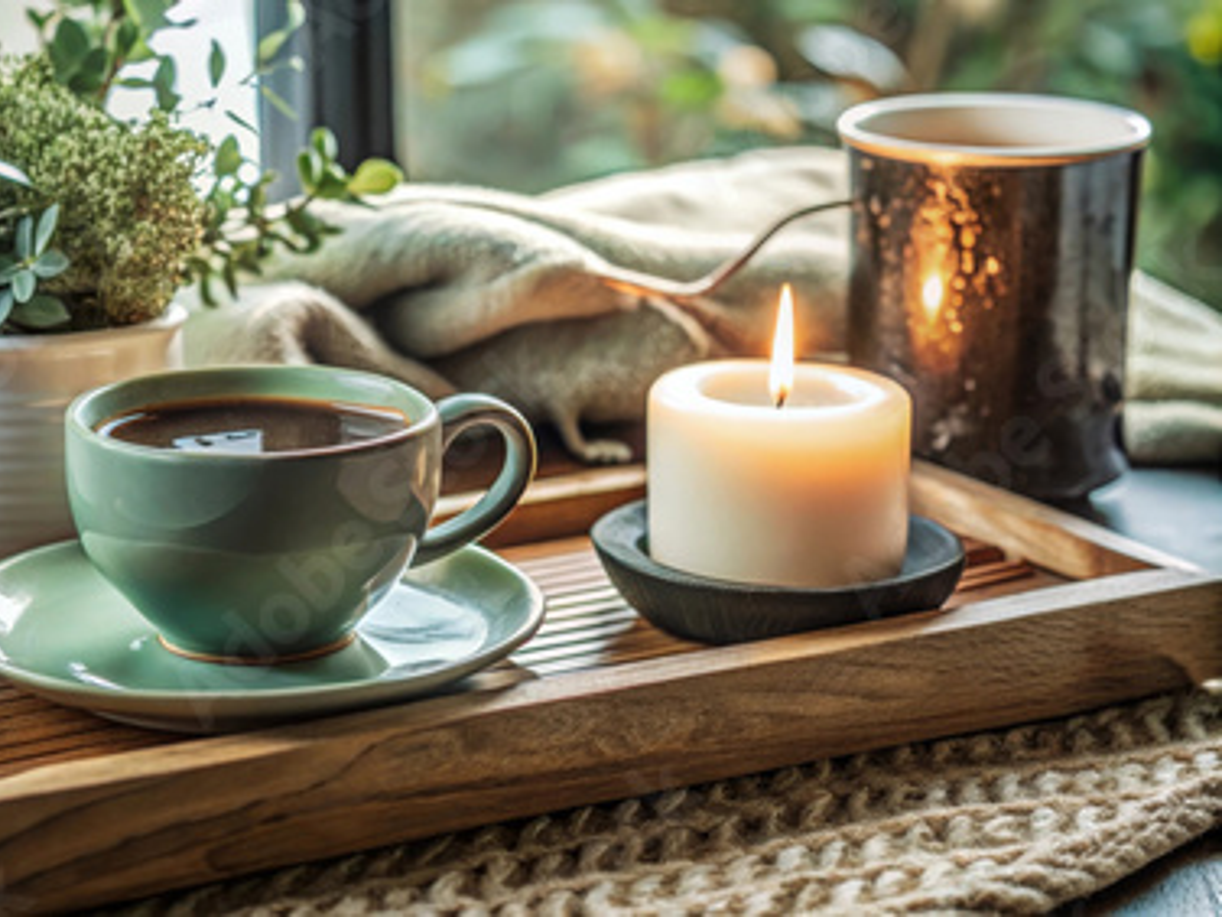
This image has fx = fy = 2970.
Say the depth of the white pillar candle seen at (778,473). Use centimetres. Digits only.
78.1

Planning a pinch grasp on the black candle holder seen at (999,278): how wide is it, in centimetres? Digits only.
8.6

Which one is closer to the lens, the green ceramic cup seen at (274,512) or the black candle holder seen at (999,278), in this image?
green ceramic cup

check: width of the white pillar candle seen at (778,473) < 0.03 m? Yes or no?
no

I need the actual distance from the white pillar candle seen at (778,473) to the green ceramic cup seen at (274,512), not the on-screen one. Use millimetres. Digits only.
145

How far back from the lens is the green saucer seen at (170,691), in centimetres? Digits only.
71.6

